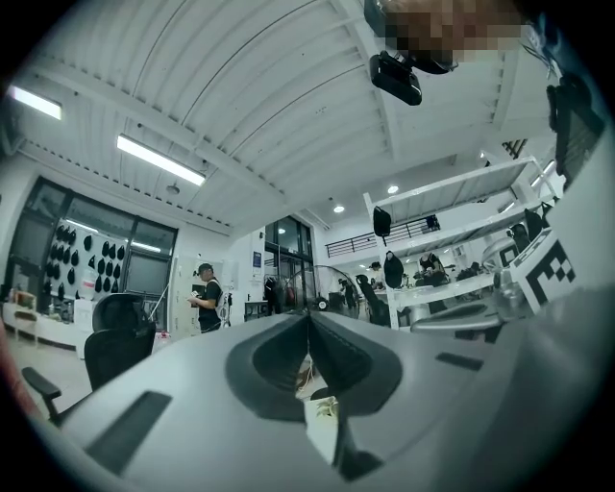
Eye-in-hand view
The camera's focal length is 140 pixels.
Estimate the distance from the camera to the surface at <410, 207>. Approx. 130 centimeters.
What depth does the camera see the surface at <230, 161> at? Approx. 162 centimeters.
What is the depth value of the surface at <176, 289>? Approx. 187 centimeters.
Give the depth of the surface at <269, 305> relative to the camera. Approx. 379 centimeters.
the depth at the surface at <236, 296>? Approx. 270 centimeters.
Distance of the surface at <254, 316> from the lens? Approx. 335 centimeters.
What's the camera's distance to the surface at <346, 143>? Approx. 164 centimeters.
